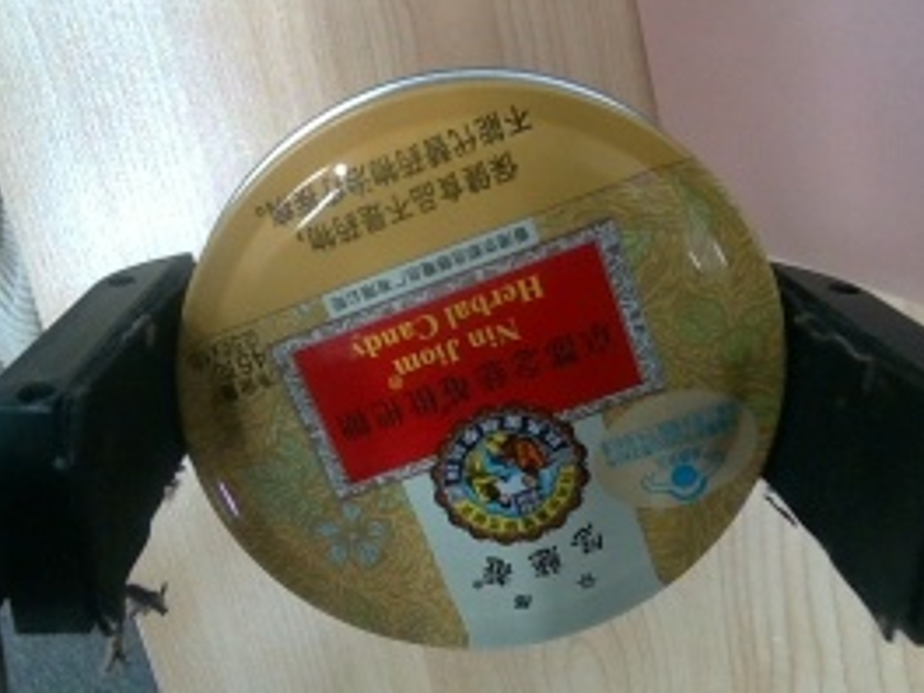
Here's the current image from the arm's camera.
How wide is the round tin at (481, 337), for grasping purposes?
A. 6.4 centimeters
B. 13.9 centimeters
C. 30.2 centimeters
A
How far does the round tin at (481, 337) lie from the point of view of this shot?
A. 5.4 centimeters
B. 11.6 centimeters
C. 3.7 centimeters
D. 7.9 centimeters
D
